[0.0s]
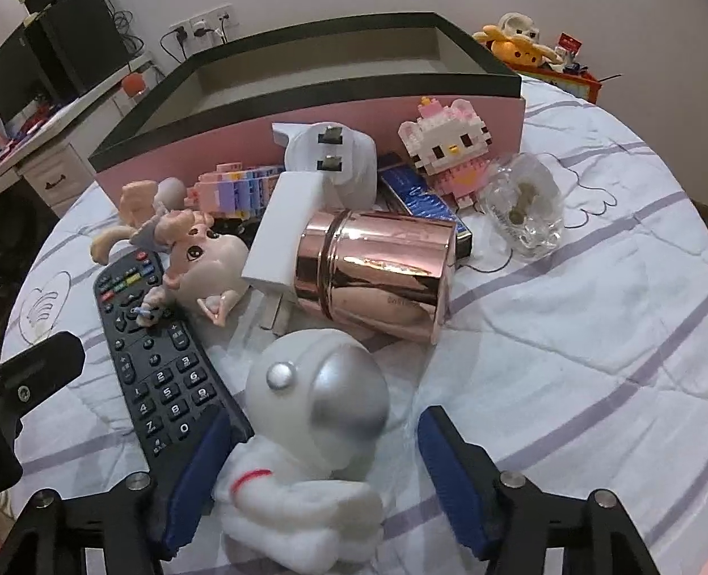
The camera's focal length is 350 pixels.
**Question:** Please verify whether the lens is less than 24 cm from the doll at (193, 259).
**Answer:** Yes

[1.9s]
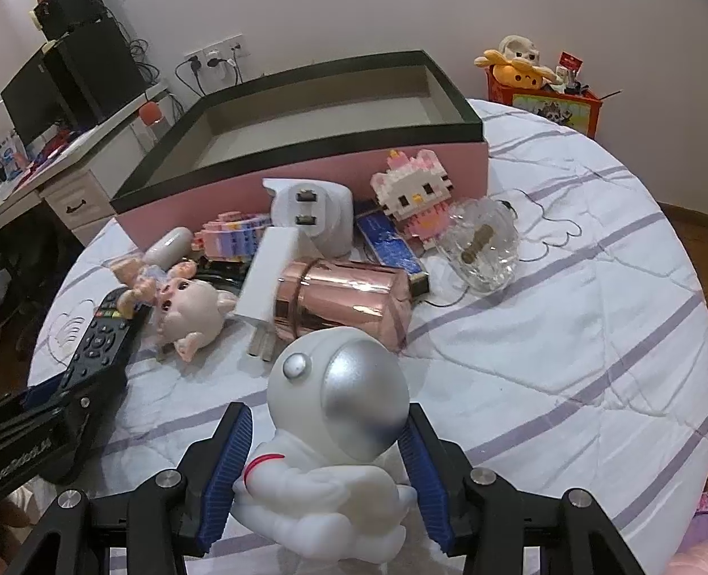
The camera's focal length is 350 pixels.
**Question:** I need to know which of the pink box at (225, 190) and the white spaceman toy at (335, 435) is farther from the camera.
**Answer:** The pink box

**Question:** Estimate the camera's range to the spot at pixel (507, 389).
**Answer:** 13.9 cm

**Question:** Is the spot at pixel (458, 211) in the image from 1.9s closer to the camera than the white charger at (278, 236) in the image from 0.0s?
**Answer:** No

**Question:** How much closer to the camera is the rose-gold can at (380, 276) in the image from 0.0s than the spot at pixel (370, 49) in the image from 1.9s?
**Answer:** 84.1 cm

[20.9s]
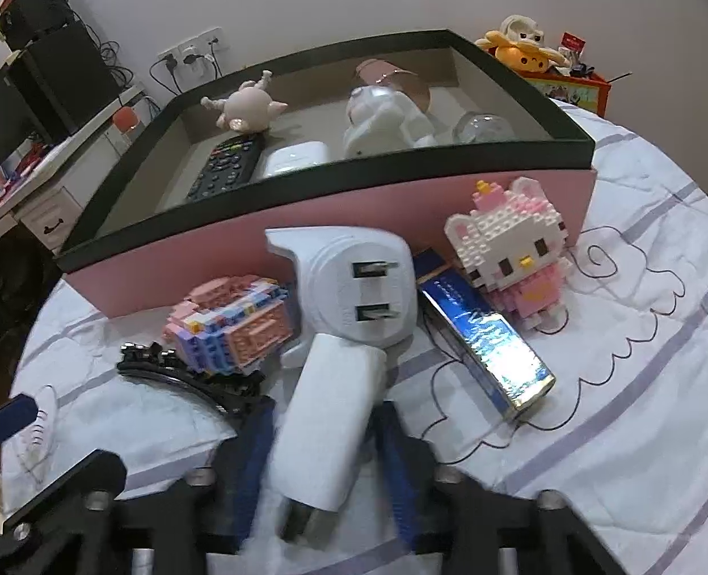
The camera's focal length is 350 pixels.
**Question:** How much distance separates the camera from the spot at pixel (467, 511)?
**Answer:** 6.3 cm

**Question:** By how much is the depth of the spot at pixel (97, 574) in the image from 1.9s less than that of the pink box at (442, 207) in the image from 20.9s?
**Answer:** 9.5 cm

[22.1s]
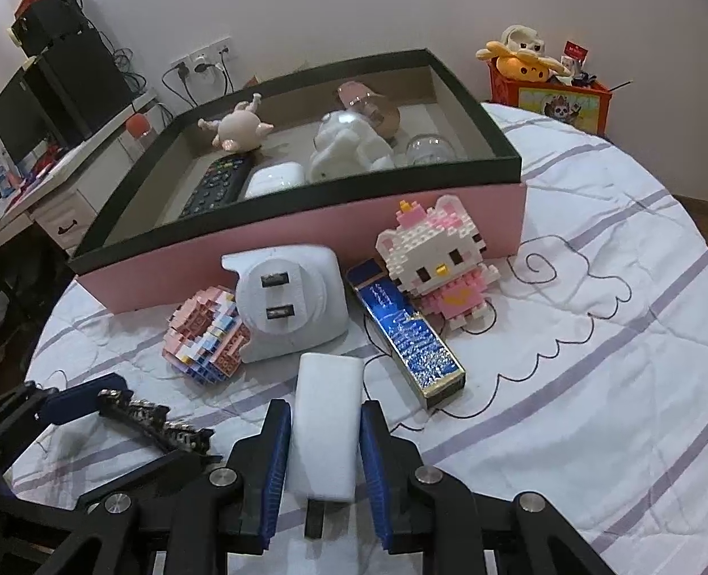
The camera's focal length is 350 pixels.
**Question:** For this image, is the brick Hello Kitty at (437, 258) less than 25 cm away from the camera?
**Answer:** Yes

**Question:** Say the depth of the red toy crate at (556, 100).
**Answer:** 71.7 cm

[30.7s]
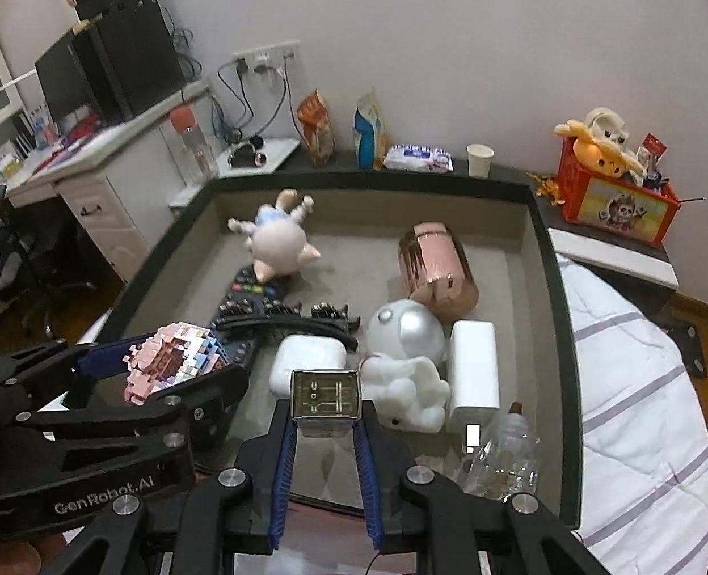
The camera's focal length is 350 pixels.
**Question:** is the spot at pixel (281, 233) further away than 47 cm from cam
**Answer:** No

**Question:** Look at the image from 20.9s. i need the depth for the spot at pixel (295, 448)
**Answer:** 8.8 cm

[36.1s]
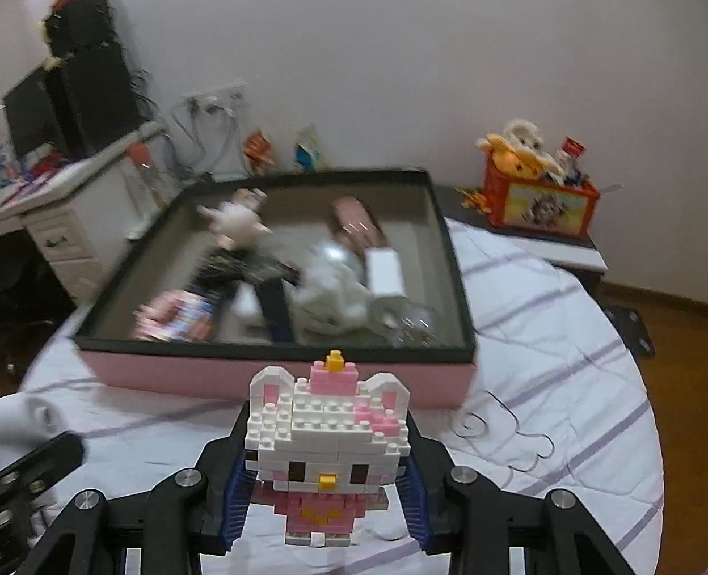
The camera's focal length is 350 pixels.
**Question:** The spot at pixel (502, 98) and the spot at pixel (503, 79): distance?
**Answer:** 6.5 cm

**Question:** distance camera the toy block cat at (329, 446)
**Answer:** 7.6 cm

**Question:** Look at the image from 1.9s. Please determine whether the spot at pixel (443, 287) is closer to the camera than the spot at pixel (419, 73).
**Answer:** Yes

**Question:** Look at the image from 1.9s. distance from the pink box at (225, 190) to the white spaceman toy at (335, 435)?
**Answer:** 19.1 cm

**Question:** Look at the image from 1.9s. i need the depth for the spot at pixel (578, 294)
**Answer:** 16.3 cm

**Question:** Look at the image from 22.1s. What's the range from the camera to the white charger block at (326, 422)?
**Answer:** 10.7 cm

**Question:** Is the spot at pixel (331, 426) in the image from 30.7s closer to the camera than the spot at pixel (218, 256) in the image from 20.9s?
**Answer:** Yes

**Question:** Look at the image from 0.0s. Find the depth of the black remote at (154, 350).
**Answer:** 13.4 cm

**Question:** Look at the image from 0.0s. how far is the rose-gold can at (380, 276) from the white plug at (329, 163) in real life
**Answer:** 6.0 cm

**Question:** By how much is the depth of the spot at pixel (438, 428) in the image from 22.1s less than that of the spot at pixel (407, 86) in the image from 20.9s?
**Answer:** 8.3 cm

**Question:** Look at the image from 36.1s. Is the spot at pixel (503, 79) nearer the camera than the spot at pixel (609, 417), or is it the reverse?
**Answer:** The spot at pixel (609, 417)

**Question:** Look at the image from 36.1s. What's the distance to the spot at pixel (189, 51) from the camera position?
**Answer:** 90.1 cm

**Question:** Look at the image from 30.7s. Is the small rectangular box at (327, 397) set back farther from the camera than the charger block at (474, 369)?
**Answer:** No

